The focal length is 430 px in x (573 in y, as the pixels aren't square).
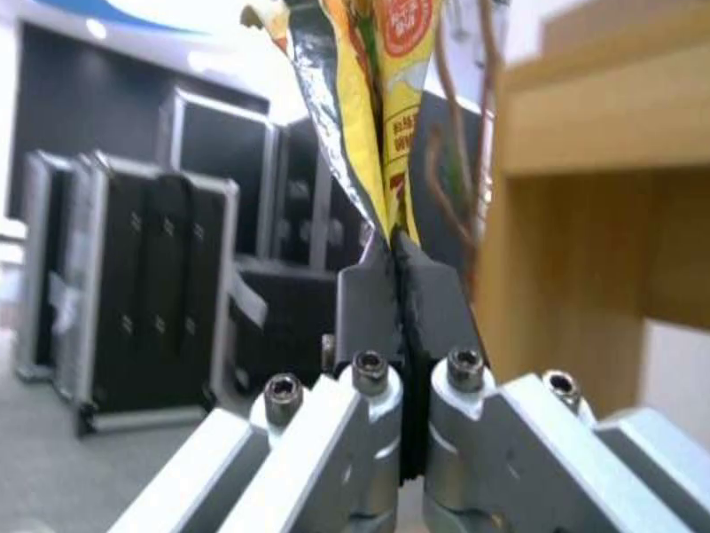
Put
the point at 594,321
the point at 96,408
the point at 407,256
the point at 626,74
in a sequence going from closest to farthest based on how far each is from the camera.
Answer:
the point at 407,256 < the point at 626,74 < the point at 594,321 < the point at 96,408

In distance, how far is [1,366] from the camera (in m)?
1.845

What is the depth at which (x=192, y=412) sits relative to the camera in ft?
5.548

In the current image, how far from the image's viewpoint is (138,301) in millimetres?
1534

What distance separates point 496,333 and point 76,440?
148.1 cm

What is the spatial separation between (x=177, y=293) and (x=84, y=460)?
0.500 metres

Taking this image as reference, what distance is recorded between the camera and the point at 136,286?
4.995 feet

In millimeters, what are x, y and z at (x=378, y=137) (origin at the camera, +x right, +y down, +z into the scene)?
(7, -30, 131)

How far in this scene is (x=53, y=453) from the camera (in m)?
1.335

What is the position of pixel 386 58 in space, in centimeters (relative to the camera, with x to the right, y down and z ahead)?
(1.0, -4.7, 12.8)

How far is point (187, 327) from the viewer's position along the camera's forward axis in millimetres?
1643

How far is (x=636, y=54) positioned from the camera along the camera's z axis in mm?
380

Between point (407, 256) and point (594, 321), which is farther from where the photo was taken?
point (594, 321)

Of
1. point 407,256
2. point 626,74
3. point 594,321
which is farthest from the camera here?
point 594,321

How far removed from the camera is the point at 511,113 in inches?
19.33

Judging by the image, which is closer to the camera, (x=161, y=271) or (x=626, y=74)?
(x=626, y=74)

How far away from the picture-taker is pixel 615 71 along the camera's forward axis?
39.8cm

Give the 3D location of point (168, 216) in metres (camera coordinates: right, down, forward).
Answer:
(-0.678, -0.137, 1.554)

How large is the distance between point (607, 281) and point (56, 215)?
2.006 m

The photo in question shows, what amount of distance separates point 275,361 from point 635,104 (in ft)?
5.721

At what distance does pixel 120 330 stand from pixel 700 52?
1637mm

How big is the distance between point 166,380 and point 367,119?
5.559ft

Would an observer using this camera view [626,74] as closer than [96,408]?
Yes
